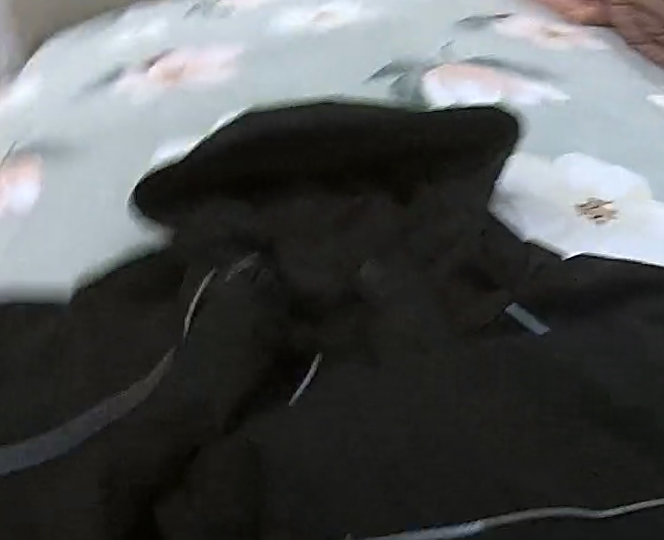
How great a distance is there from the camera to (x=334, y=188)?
0.433 metres

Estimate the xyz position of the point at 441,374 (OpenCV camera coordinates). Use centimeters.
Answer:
(5.6, 5.3, 28.2)

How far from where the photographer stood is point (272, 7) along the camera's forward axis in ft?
3.614

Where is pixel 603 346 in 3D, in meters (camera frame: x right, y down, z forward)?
(0.152, 0.038, 0.291)

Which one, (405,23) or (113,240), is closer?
(113,240)

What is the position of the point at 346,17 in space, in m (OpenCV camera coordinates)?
(0.006, -0.474, 0.987)

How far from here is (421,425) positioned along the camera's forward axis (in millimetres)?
257

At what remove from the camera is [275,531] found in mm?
218

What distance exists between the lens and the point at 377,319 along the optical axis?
331 mm

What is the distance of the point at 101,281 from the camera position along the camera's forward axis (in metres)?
0.369

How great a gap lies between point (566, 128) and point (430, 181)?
26.0 cm

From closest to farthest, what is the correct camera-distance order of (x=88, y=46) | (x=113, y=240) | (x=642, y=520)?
(x=642, y=520), (x=113, y=240), (x=88, y=46)

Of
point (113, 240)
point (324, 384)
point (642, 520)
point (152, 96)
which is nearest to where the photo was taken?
point (642, 520)

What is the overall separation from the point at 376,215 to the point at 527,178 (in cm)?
17.7

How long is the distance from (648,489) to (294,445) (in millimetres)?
173

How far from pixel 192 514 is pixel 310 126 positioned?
0.311m

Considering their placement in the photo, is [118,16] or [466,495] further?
[118,16]

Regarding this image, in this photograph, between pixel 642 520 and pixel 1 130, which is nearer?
pixel 642 520

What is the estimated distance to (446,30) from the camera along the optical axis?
89.5 centimetres

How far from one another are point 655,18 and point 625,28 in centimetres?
9.6

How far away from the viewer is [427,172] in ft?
1.430

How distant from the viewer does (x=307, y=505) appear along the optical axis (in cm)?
22.6
